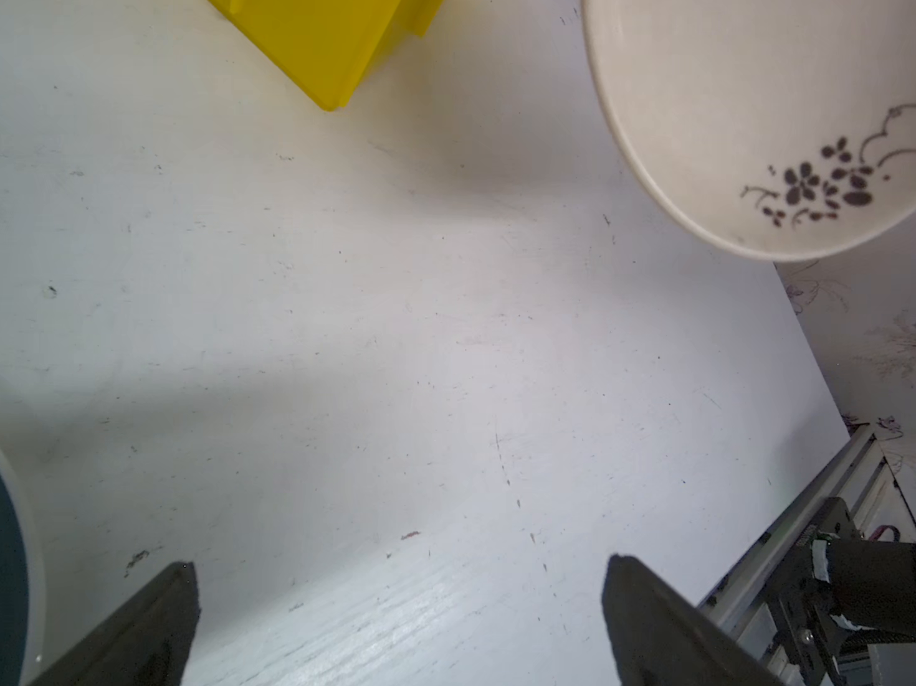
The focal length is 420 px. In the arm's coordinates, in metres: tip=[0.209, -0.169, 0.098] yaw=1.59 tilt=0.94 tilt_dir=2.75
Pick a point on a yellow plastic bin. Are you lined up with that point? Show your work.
Yellow plastic bin: at (327, 25)
Going straight down, the gripper lands at: (294, 557)
Offset right in the image ≈ -0.016 m (as if seen from straight overhead; perspective puts the point's pixel right of the landing spot)
Offset up in the image ≈ 0.214 m
Image right, in the arm's axes = (cos(yaw), sin(yaw)) = (cos(1.59), sin(1.59)) = (-0.019, 1.000)
Image up, in the arm's axes = (-sin(yaw), cos(yaw)) = (-1.000, -0.019)
Move = offset right * image right + offset up * image up = -0.016 * (-0.019, 1.000) + 0.214 * (-1.000, -0.019) = (-0.214, -0.020) m
Goal = tip + move = (0.209, -0.169) + (-0.214, -0.020) = (-0.005, -0.189) m
Distance to move = sqrt((-0.214)^2 + (-0.020)^2) = 0.215 m
Lined up (within 0.02 m)? 0.215 >= 0.02, so no
